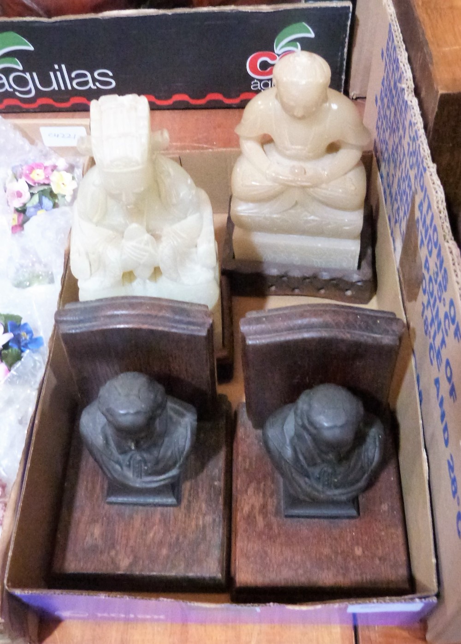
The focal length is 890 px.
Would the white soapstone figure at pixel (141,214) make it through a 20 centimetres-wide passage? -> Yes.
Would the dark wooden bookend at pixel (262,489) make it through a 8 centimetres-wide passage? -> No.
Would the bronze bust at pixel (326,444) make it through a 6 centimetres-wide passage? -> No.
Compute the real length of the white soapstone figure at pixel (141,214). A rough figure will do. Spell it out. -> Twenty centimetres.
